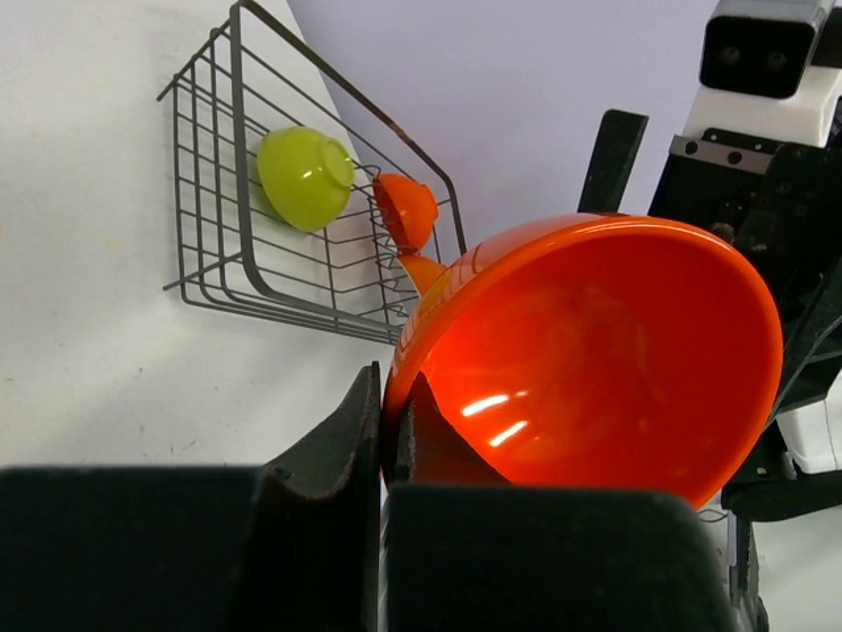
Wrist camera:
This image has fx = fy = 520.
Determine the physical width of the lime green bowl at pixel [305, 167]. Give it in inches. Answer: 3.7 in
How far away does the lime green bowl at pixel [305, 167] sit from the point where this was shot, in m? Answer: 0.499 m
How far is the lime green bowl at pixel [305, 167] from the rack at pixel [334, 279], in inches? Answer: 5.7 in
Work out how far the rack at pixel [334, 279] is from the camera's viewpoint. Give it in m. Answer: 0.604 m
